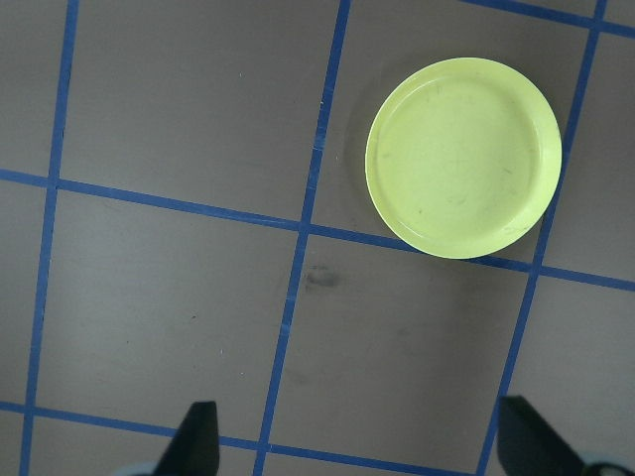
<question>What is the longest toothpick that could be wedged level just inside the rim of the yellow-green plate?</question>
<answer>Approximately 18 cm.</answer>
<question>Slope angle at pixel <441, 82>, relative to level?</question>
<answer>Approximately 18°.</answer>
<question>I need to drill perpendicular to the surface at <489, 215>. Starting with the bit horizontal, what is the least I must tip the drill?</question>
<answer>Approximately 87°.</answer>
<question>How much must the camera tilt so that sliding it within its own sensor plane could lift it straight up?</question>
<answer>Approximately 81°.</answer>
